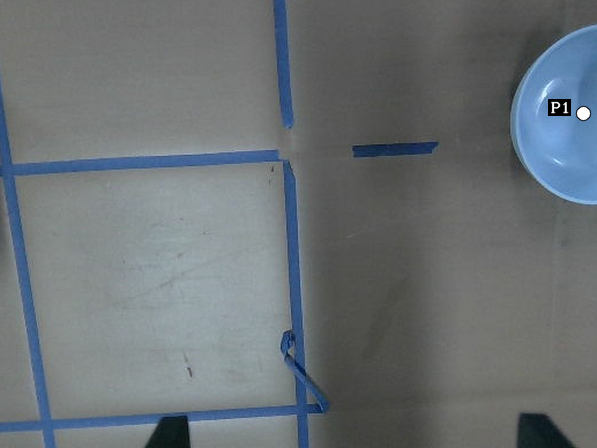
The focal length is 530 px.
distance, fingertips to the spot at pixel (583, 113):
39.4 cm
